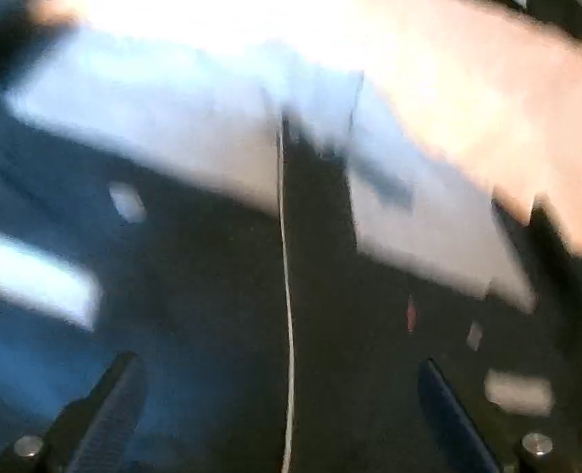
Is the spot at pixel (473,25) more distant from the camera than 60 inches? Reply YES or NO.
NO
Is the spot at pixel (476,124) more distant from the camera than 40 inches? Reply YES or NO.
NO
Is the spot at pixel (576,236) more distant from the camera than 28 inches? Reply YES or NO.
NO
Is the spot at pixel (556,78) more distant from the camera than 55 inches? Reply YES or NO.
NO
